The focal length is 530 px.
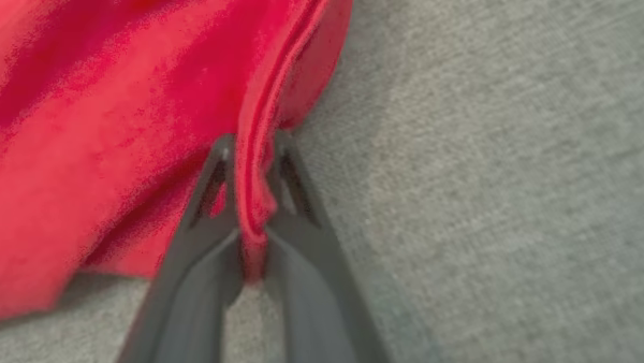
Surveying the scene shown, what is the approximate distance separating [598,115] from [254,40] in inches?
2.50

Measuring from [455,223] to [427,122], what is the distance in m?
0.019

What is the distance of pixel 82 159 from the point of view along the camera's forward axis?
4.52 inches

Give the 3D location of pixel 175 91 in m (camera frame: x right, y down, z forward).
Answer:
(-0.031, -0.019, 0.111)

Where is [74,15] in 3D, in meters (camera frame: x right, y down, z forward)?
(-0.056, -0.038, 0.111)

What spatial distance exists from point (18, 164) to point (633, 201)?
129 mm

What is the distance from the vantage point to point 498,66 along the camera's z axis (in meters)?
0.102

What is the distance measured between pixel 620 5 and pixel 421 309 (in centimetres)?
6.3

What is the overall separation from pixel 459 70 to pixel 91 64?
0.275ft

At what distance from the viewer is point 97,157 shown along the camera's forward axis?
11.4 centimetres

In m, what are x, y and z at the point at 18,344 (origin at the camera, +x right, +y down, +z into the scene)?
(-0.071, 0.039, 0.120)

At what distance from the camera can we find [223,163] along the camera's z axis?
0.307 ft

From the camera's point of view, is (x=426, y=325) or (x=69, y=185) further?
(x=69, y=185)

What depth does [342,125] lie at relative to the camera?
0.356ft

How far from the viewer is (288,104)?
10.5 cm

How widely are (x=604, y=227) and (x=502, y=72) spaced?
0.031 metres

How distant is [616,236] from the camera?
3.50 inches

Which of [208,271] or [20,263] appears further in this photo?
[20,263]

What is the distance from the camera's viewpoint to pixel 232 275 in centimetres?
8.0

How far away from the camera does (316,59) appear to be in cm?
10.6
